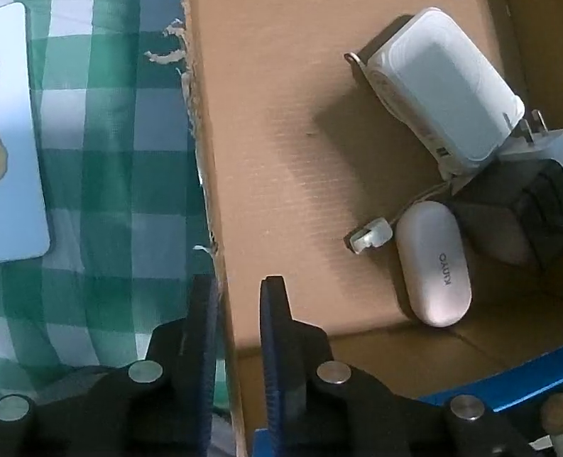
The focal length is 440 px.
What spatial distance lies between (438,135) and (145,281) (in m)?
0.185

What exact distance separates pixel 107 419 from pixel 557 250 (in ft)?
0.648

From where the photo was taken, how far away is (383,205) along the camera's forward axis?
0.837 feet

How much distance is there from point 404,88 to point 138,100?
0.490ft

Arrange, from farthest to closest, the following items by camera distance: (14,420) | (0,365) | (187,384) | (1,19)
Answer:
(0,365) > (1,19) > (187,384) > (14,420)

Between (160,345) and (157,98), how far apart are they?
17.6 centimetres

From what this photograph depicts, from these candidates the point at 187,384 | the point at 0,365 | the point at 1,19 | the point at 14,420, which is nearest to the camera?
the point at 14,420

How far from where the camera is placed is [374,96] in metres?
0.247

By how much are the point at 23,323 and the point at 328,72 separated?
0.800ft

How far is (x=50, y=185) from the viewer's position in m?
0.229

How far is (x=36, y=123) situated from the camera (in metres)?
0.224

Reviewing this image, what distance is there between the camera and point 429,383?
19.1cm

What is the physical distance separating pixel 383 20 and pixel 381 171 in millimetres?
94

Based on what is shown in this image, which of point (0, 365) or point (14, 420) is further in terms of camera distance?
point (0, 365)

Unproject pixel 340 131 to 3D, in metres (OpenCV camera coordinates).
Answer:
(0.035, -0.055, 0.247)

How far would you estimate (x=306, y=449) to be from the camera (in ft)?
0.234

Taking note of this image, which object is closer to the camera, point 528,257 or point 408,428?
point 408,428

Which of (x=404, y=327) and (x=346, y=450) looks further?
(x=404, y=327)

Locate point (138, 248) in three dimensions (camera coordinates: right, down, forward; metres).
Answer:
(-0.081, 0.013, 0.240)

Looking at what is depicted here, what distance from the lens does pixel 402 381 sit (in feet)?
0.644

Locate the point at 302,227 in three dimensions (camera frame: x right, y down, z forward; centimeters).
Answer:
(1.2, 0.0, 24.9)

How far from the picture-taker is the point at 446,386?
184 mm

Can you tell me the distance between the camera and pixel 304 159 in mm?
245
